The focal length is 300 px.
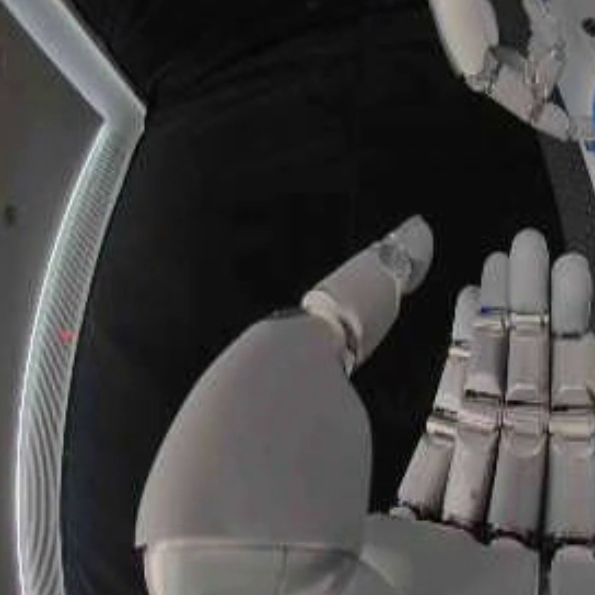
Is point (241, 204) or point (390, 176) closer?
point (390, 176)

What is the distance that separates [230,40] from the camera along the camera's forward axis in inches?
55.05

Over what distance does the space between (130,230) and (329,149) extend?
0.99 metres

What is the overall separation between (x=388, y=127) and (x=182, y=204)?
80.5 centimetres

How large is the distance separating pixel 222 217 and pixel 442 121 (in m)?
0.74

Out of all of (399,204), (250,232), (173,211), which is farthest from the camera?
(173,211)

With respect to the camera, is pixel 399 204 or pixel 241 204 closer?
pixel 399 204

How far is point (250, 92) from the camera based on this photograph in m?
1.25

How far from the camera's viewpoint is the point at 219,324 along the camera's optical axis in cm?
86.5

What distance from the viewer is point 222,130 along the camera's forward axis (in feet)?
4.05

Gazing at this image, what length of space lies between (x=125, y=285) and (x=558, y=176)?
1.40 metres

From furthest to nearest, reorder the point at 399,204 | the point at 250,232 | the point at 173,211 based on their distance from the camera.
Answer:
1. the point at 173,211
2. the point at 250,232
3. the point at 399,204

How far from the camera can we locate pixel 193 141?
4.325 feet

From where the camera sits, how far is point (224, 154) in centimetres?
115.6

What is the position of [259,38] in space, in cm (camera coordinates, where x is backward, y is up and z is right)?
(-134.6, 104.5, -25.5)

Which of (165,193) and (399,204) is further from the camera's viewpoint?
(165,193)

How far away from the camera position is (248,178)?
1.03m

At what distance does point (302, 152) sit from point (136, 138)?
1316 millimetres

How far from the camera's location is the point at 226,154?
3.768 ft

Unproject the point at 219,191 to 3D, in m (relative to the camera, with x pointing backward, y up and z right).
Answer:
(-1.079, 0.308, -0.291)

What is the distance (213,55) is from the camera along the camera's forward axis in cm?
145.6

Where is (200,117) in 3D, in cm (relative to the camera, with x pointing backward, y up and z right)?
(-138.2, 70.2, -50.6)

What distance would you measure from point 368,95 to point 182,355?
2.954 feet
